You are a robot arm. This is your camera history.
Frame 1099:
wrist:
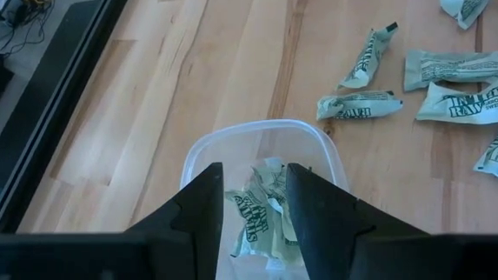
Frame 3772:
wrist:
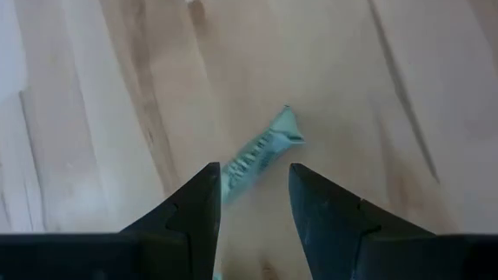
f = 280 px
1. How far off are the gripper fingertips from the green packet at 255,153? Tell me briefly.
Approximately 2.7cm.
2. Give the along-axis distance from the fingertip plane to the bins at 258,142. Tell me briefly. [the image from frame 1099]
About 10.3cm along the axis.
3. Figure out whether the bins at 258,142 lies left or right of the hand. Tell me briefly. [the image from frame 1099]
Right, judging by the image.
